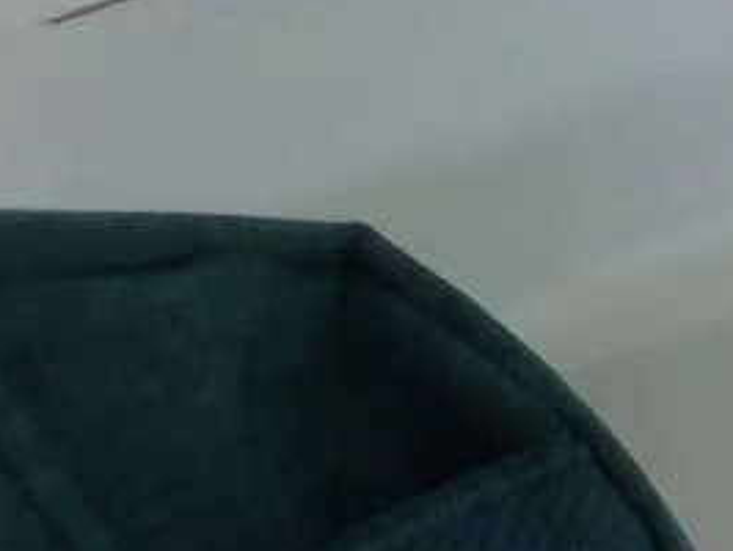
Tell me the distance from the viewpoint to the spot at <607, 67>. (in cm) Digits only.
89.8
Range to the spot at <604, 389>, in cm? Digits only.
157.9
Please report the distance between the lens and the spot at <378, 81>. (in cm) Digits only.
84.0
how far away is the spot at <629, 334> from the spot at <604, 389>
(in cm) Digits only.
8.0
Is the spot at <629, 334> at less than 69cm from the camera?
no
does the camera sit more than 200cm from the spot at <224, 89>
no
